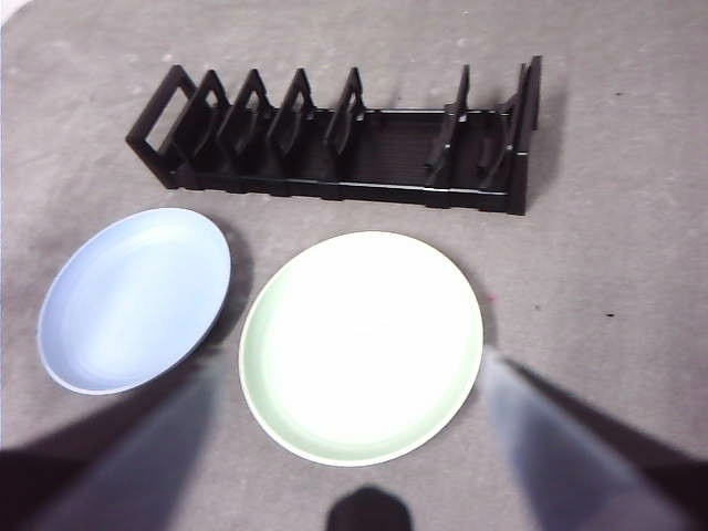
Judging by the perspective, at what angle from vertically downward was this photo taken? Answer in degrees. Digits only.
34
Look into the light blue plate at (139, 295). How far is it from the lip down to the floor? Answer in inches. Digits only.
0.9
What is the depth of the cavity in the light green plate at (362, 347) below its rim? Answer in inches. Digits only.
0.6
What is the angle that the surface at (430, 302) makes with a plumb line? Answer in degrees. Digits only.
89
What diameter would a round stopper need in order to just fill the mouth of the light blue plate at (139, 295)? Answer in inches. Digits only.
7.3
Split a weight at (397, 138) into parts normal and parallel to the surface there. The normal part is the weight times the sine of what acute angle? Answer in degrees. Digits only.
88
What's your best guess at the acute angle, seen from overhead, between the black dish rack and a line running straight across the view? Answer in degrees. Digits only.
16
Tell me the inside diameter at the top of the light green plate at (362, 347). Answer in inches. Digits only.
7.5
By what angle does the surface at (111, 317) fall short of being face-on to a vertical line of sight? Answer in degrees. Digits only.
1
